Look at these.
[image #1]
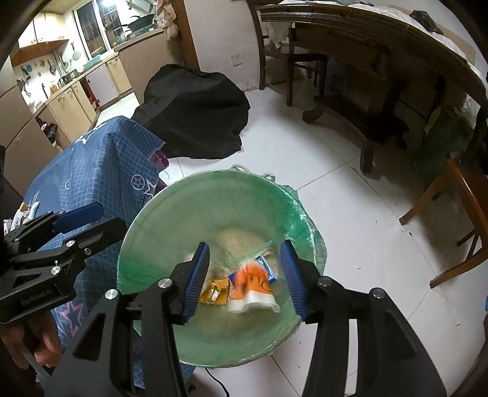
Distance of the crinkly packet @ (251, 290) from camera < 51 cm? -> Yep.
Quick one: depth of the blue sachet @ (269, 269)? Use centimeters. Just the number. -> 29.4
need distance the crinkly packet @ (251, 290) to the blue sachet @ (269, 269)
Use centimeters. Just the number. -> 6.5
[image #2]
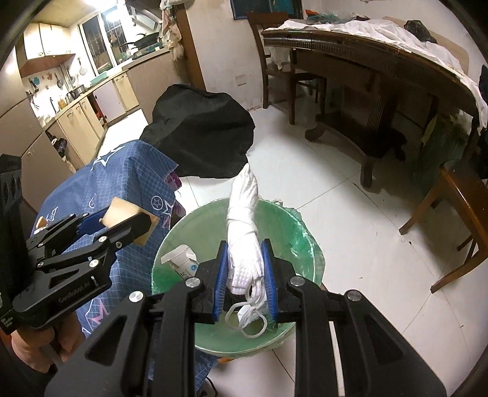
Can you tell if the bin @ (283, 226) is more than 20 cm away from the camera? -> Yep.
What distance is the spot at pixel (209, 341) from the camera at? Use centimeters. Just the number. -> 20.0
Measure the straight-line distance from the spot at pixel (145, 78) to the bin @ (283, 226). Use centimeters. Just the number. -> 169.6
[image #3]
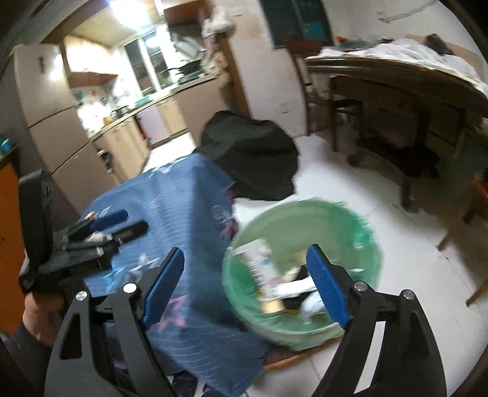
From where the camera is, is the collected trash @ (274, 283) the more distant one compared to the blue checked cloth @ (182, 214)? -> Nope.
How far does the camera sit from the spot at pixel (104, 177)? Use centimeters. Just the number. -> 121.9
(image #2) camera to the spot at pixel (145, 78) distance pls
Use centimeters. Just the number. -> 117.8
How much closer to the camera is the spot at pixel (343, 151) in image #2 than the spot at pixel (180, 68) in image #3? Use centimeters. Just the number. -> 66.8
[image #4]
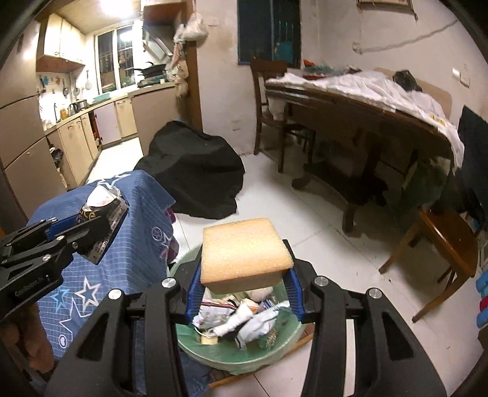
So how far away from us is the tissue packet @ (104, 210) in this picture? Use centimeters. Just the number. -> 12.2
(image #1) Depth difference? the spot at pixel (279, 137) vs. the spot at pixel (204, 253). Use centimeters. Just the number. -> 93.7
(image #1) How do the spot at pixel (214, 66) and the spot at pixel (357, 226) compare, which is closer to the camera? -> spot at pixel (357, 226)
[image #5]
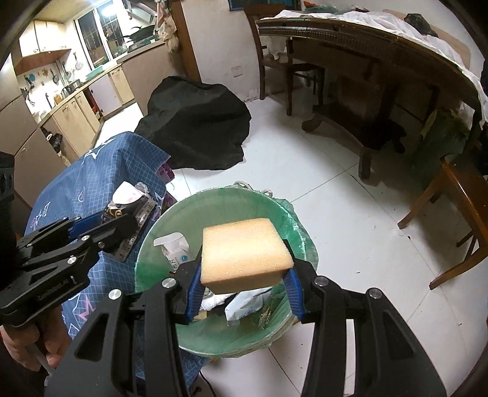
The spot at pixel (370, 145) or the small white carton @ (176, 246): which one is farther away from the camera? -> spot at pixel (370, 145)
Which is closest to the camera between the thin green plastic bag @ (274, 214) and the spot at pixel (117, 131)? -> thin green plastic bag @ (274, 214)
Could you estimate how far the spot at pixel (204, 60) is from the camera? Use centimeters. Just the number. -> 110.2
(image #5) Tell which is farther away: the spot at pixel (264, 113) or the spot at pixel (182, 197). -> spot at pixel (264, 113)
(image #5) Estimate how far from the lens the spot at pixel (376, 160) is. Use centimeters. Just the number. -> 92.7
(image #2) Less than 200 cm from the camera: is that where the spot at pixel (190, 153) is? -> Yep.
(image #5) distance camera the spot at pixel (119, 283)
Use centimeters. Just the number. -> 22.7
